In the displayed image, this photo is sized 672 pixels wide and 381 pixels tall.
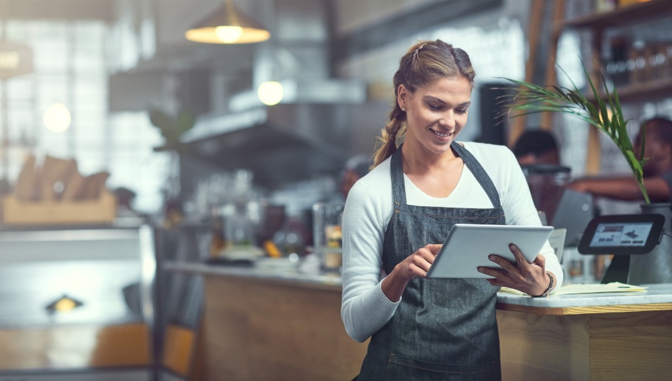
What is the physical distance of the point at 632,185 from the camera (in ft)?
11.0

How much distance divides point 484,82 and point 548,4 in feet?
2.63

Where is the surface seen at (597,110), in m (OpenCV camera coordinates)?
(0.68, -0.21, 2.18)

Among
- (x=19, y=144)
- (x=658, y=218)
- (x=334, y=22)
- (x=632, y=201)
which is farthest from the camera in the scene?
(x=19, y=144)

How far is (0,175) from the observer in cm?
1026

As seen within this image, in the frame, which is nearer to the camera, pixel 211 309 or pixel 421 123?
pixel 421 123

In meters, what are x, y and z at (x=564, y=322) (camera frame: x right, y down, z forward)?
(0.50, 0.29, 1.83)

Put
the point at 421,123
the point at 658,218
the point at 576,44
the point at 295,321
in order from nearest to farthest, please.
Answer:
the point at 421,123, the point at 658,218, the point at 295,321, the point at 576,44

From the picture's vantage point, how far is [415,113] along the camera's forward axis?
1.75 meters

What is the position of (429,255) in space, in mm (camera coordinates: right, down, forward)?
(177, 122, 1575)

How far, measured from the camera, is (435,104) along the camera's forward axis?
1720 mm

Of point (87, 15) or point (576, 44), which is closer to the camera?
point (576, 44)

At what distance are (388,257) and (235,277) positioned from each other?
1838mm

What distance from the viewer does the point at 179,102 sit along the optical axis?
8539 mm

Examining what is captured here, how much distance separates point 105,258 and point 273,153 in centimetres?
316

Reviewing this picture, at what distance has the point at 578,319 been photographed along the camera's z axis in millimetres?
1771

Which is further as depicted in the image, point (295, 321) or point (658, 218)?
point (295, 321)

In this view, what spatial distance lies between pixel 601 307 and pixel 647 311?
0.52 feet

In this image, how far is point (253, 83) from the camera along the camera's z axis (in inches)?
247

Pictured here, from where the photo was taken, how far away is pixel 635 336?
1820 mm

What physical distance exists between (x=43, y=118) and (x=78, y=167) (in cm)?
716

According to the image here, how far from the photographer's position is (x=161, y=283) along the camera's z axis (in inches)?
165

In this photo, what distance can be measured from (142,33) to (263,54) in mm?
1462
